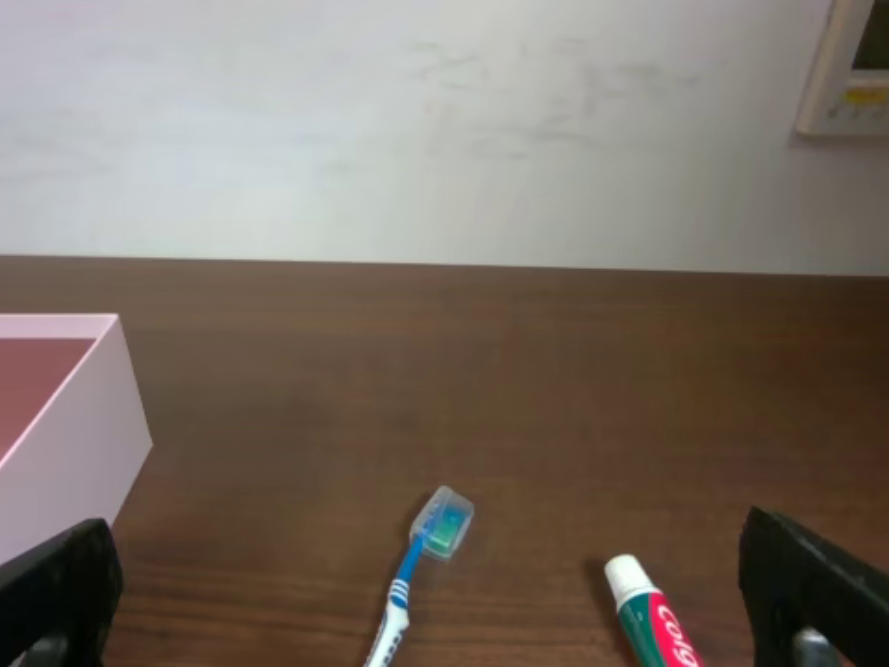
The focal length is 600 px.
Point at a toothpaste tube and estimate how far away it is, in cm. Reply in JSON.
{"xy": [656, 632], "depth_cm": 24.6}
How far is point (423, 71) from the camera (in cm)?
54.3
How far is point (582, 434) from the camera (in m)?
0.392
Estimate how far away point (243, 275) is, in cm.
60.6
